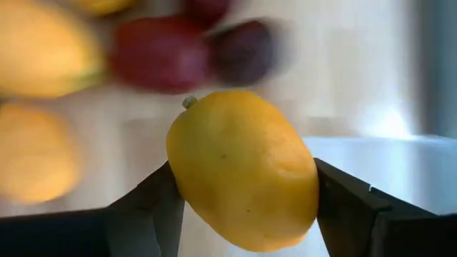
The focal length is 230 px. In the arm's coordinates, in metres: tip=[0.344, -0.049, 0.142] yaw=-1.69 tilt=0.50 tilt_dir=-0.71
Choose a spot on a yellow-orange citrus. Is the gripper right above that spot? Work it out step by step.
Yellow-orange citrus: at (243, 168)
Spot straight below the gripper: (254, 168)
Error right in the image ≈ -0.016 m
Error up in the image ≈ 0.004 m
Image right, in the arm's axes = (cos(yaw), sin(yaw)) = (cos(-1.69), sin(-1.69)) = (-0.119, -0.993)
Image up, in the arm's axes = (-sin(yaw), cos(yaw)) = (0.993, -0.119)
Move = error right * image right + error up * image up = -0.016 * (-0.119, -0.993) + 0.004 * (0.993, -0.119) = (0.006, 0.015) m
Target = tip + move = (0.344, -0.049) + (0.006, 0.015) = (0.350, -0.034) m
Distance to move = sqrt(0.006^2 + 0.015^2) = 0.016 m
Lined up (within 0.02 m)? 0.016 < 0.02, so yes
